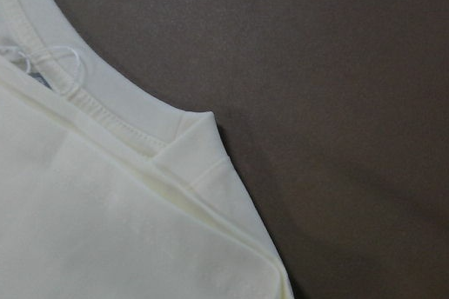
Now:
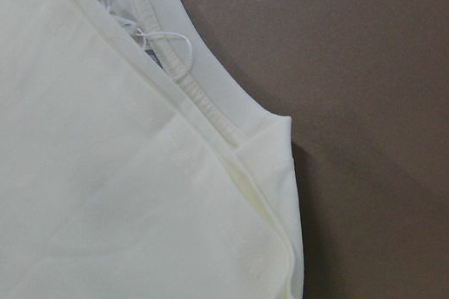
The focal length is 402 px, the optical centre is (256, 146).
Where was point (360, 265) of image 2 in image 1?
out of view
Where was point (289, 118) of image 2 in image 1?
moved
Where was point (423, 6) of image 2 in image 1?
out of view
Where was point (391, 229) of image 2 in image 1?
out of view
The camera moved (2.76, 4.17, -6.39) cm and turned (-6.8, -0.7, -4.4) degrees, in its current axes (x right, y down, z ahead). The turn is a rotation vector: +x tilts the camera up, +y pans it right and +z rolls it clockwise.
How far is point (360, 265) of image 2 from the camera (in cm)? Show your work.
Match in image 1: out of view, so can't triangulate
Depth ≈ 21.0 cm
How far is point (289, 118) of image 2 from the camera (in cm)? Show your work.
Match in image 1: it moved, so can't triangulate
Depth ≈ 21.8 cm
